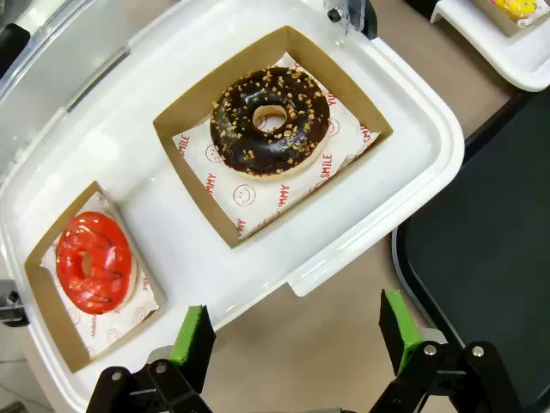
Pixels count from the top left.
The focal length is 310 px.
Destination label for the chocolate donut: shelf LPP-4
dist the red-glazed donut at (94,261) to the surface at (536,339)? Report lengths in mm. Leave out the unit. 403
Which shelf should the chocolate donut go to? Shelf LPP-4
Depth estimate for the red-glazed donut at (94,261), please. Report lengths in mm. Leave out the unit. 225
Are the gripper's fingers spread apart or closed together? The gripper's fingers are spread apart.
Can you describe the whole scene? A white container holds a chocolate donut with nut pieces and a red-glazed donut, each in a paper-lined cardboard tray. A black gripper with green pads reaches in from the bottom edge. A dark flat surface is on the right, and part of another white container shows in the top right corner.
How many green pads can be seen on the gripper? Two green pads.
